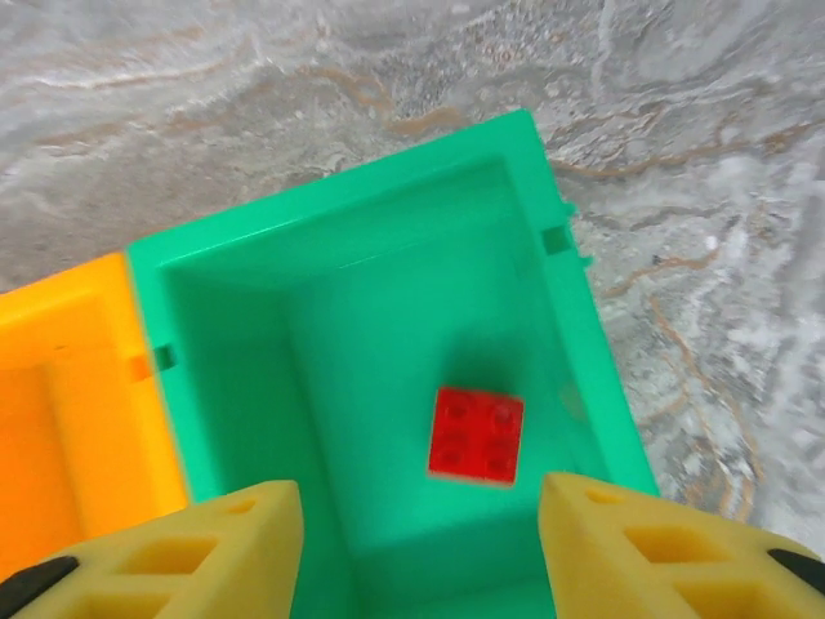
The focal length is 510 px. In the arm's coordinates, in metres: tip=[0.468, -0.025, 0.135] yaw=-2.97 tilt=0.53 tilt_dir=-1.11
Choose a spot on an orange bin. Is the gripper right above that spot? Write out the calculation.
Orange bin: pixel (90, 470)
Going straight down, the gripper lands at: (461, 423)
Gap right in the picture ~ -0.170 m
Gap up in the picture ~ -0.025 m
Picture right, in the arm's axes = (cos(yaw), sin(yaw)) = (cos(-2.97), sin(-2.97)) = (-0.985, -0.171)
Picture up, in the arm's axes = (-sin(yaw), cos(yaw)) = (0.171, -0.985)
Move = gap right * picture right + gap up * picture up = -0.170 * (-0.985, -0.171) + (-0.025) * (0.171, -0.985) = (0.163, 0.054) m
Target = tip + move = (0.468, -0.025) + (0.163, 0.054) = (0.631, 0.029) m
Distance to move = sqrt(0.163**2 + 0.054**2) = 0.172 m
Lined up (within 0.02 m)? 0.172 >= 0.02, so no
